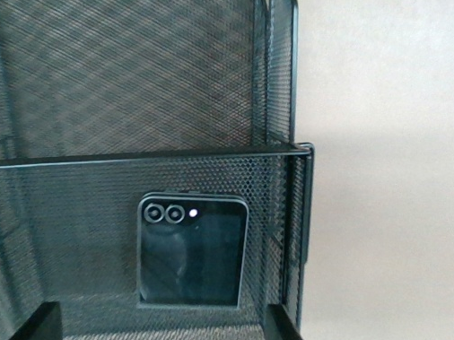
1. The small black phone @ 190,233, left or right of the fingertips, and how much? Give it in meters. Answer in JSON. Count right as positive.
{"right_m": 0.012}
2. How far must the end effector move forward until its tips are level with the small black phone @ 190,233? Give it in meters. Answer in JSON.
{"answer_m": 0.069}
